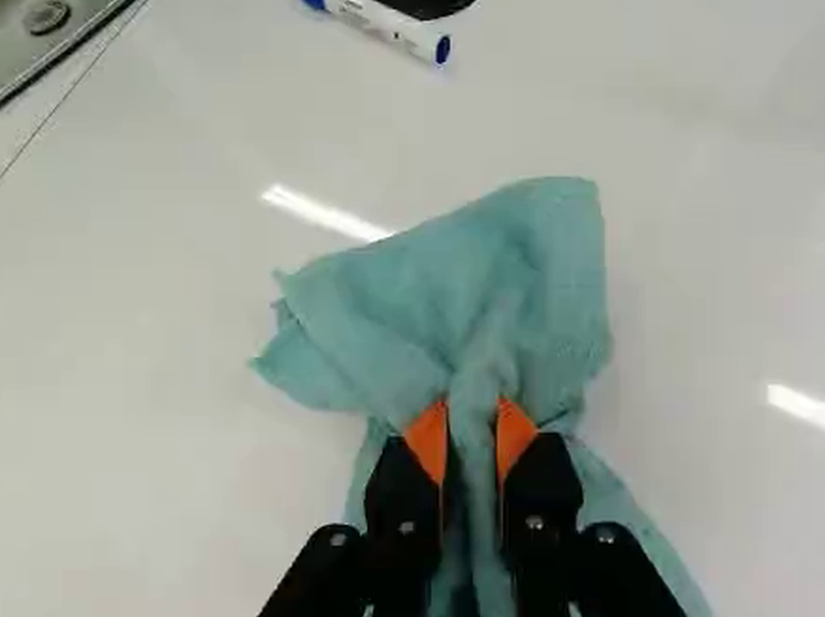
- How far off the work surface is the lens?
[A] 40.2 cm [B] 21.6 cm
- B
